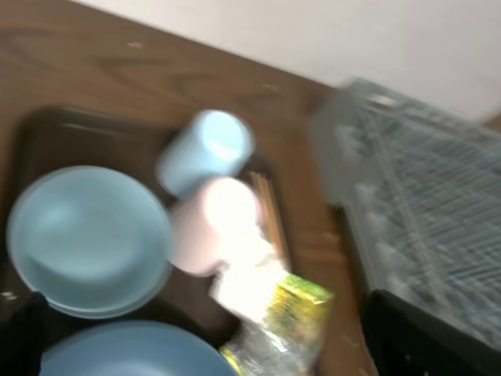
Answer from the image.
Operator: Quick one: depth of the black tray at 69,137? Measure in inches.
Robot: Approximately 13.5 inches.
Operator: The light-blue bowl at 90,240 sits on which side of the fingers, left or right?
Robot: Should be left.
Operator: Would the hand remain short of the light-blue bowl at 90,240 following a 4.4 inches forward move along its axis? True or false?
Robot: True.
Operator: How far do the fingertips need to slide left or right to match up with the black tray? Measure in inches.
Robot: Roughly 5.5 inches to the left for the black tray.
